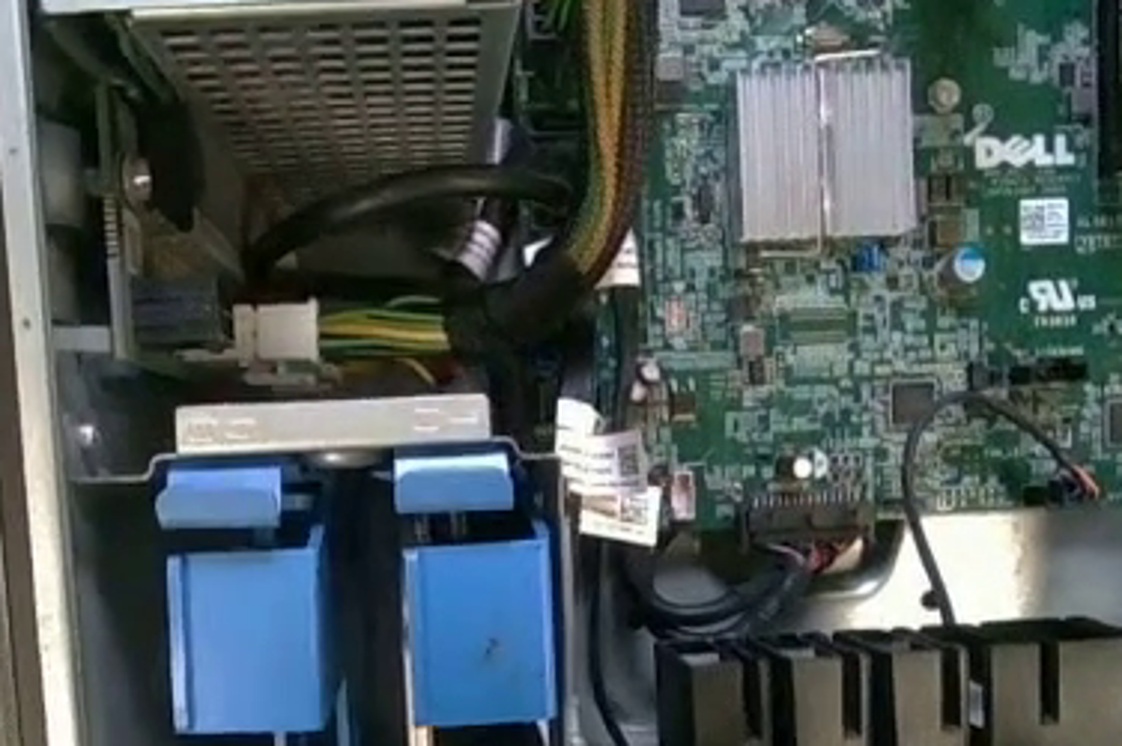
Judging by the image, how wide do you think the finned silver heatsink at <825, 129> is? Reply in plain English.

4.5 cm, roughly.

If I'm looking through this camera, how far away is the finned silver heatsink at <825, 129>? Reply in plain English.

The depth is 29.2 cm.

